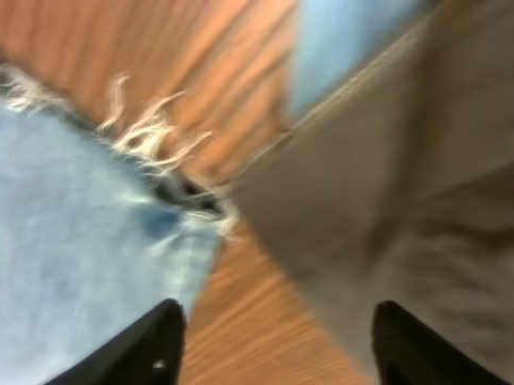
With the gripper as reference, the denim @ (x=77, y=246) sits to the left.
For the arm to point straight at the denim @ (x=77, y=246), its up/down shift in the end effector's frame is 2.8 cm down.
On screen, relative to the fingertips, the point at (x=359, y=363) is lower.
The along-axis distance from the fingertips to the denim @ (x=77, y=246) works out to 7.7 cm.
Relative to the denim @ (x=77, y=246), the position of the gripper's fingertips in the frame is lower.
